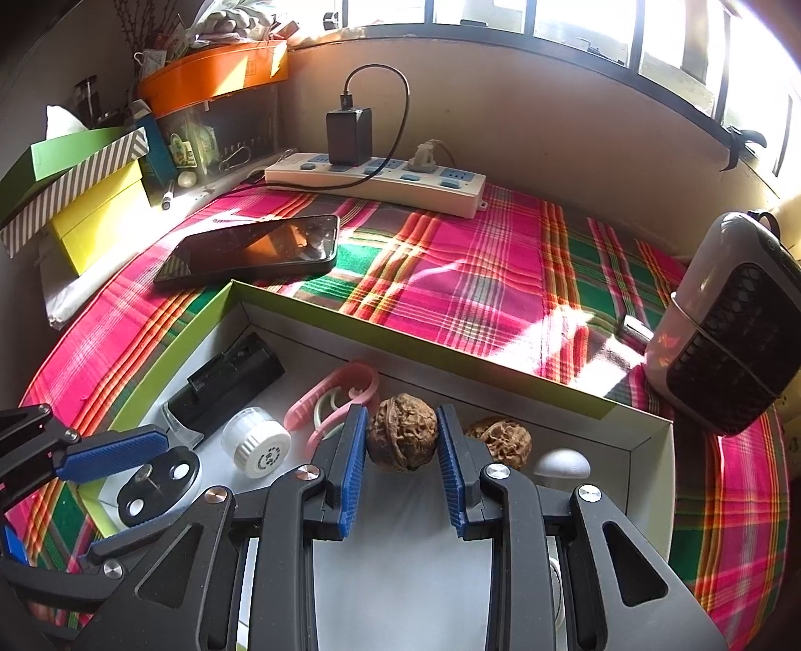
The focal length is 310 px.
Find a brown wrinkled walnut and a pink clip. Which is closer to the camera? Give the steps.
Brown wrinkled walnut: pixel (401, 432), depth ≈ 10.3 cm
Pink clip: pixel (357, 378), depth ≈ 13.7 cm
Depths: 10.3 < 13.7
Answer: brown wrinkled walnut
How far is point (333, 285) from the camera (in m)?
0.203
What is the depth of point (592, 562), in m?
0.042
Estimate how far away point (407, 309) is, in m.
0.190
